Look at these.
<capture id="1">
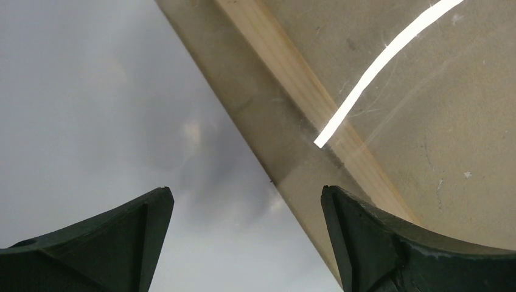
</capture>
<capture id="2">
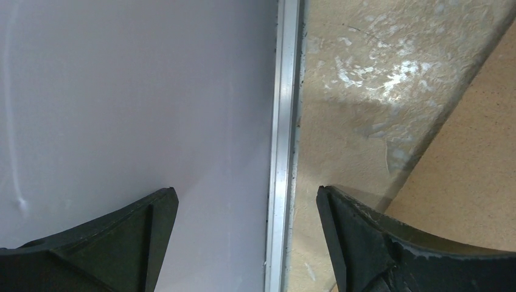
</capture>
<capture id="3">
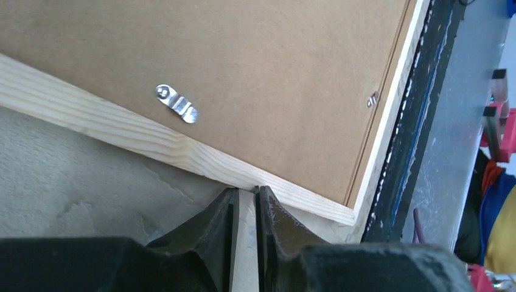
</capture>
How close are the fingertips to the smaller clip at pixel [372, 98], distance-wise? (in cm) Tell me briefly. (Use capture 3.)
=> My estimate: 17.7 centimetres.
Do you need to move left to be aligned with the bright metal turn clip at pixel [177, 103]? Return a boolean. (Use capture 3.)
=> true
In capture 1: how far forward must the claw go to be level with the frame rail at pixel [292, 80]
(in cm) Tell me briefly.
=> Close to 5.5 centimetres.
